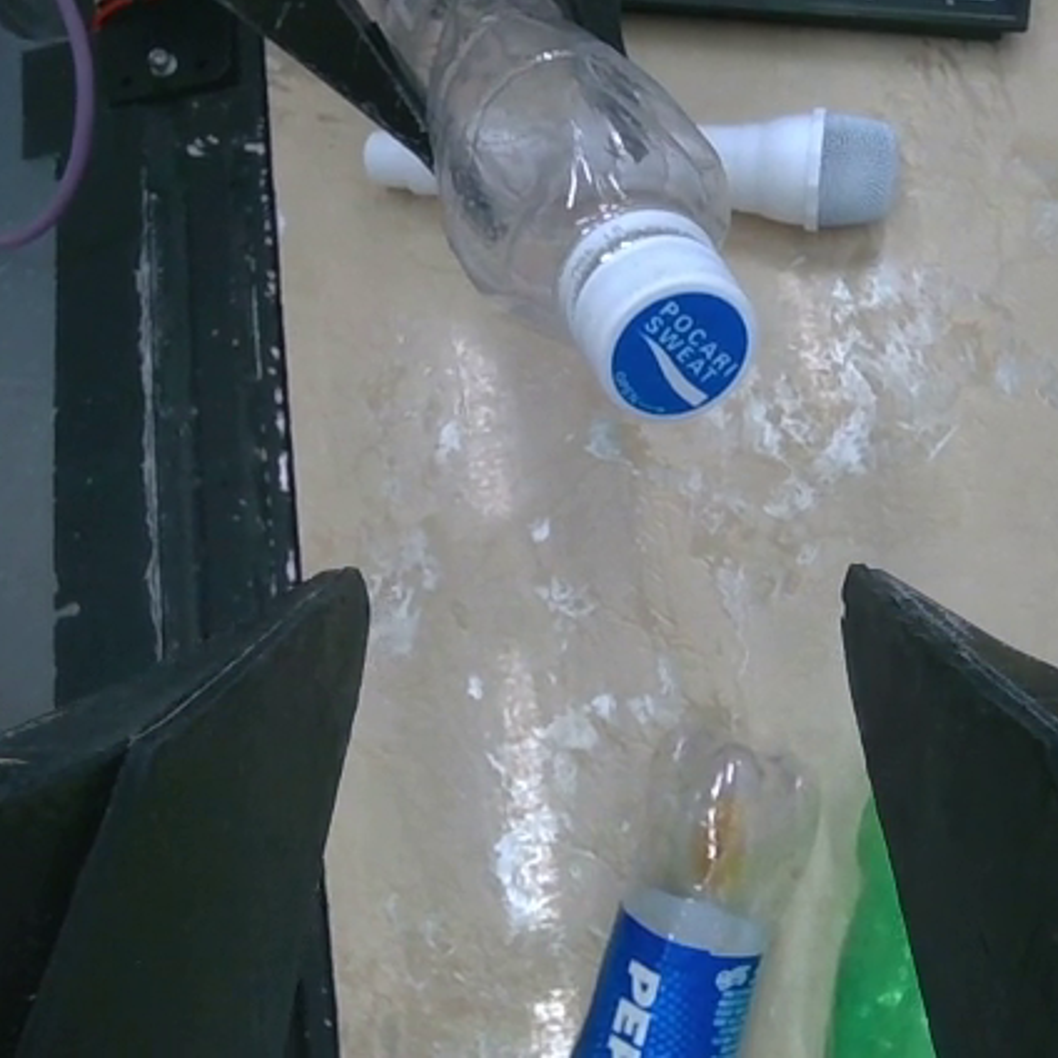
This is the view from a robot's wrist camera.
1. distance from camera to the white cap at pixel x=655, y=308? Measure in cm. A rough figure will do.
16
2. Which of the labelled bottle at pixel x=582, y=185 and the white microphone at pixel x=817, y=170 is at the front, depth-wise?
labelled bottle
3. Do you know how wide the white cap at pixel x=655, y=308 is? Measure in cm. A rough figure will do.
3
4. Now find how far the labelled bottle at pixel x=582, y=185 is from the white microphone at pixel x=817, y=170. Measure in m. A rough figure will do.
0.23
